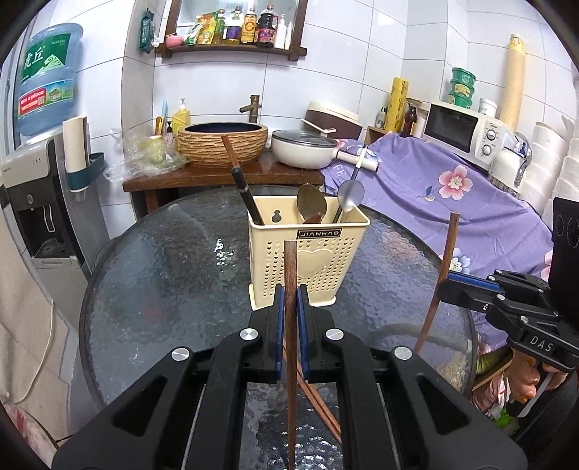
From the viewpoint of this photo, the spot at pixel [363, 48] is 940mm away.
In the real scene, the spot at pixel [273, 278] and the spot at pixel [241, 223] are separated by 264mm, point to point.
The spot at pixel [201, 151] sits 728mm from the camera.
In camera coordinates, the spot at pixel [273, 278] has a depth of 275mm.
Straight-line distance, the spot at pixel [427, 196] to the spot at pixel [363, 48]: 980mm.
